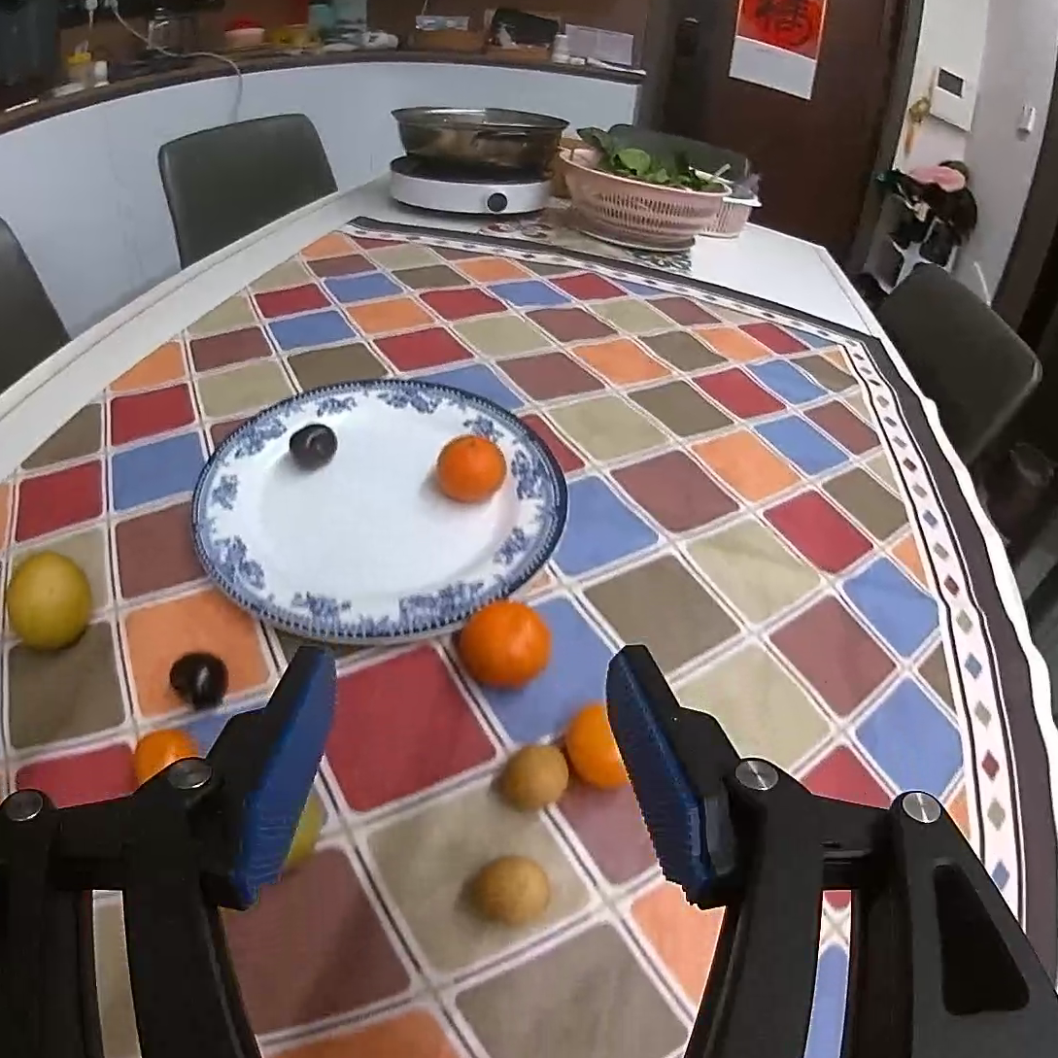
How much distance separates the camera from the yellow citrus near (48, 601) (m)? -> 0.230
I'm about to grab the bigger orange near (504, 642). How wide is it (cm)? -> 4.0
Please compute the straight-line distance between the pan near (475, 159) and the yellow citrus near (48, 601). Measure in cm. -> 74.3
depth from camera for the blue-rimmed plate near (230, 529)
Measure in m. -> 0.311
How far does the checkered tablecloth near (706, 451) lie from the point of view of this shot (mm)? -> 411
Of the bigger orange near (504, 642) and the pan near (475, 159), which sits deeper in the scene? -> pan
